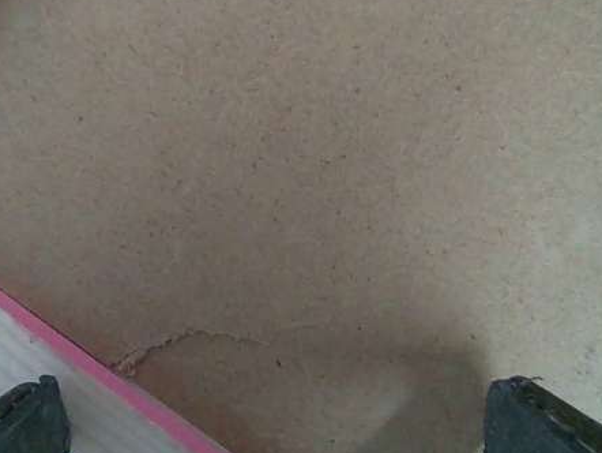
What is the depth value of the brown board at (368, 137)? -> 9.7 cm
What is the two-direction offset between the gripper axis and the brown board? -> Right: 1.5 cm, up: 4.0 cm
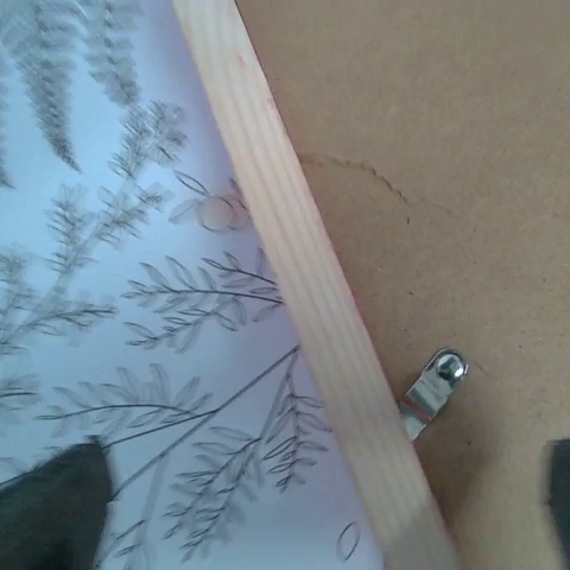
What is the depth value of the small metal clip? -> 11.2 cm
What is the two-direction offset between the gripper axis and the small metal clip? -> Right: 2.6 cm, up: 0.7 cm
